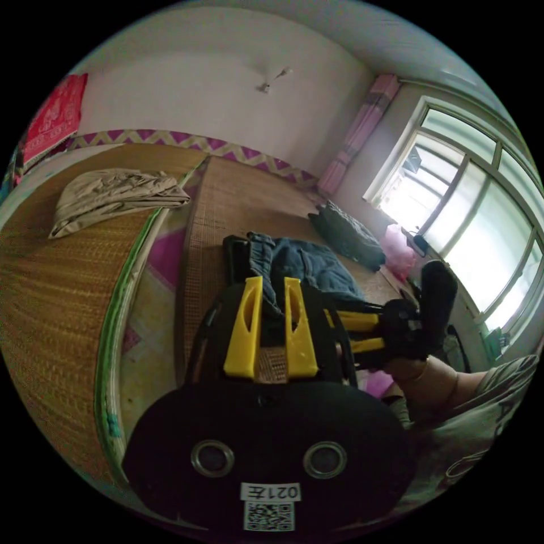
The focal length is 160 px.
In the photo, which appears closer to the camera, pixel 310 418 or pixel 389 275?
pixel 310 418

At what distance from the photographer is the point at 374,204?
61.05 inches

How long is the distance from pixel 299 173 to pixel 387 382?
237.5 cm

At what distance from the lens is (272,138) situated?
152.5 cm

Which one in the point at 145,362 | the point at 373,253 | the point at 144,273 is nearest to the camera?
the point at 145,362

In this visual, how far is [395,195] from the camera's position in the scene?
1455mm

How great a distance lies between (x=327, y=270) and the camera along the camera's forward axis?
1.453 ft

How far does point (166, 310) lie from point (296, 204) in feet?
3.59

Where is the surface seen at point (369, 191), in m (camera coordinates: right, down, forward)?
(1.101, -0.994, 1.536)

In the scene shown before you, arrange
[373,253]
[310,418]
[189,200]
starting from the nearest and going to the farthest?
1. [310,418]
2. [189,200]
3. [373,253]

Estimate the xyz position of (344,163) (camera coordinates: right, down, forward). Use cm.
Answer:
(88.9, -145.0, 163.7)

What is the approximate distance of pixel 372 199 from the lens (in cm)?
155.3

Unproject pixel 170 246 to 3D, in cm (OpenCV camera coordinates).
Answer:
(-27.6, -7.7, 36.0)

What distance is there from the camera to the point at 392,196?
147.9 cm

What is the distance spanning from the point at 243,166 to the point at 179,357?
183.4 cm

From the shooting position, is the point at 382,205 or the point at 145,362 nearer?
the point at 145,362

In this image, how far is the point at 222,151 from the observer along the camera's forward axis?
1499mm

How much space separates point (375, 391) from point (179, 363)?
1.474ft

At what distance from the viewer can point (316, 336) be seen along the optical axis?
0.08m

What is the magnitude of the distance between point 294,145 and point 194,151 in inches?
48.69

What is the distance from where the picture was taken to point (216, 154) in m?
1.50

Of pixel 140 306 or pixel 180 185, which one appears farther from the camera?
pixel 180 185

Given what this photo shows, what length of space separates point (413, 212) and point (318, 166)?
1.40 meters
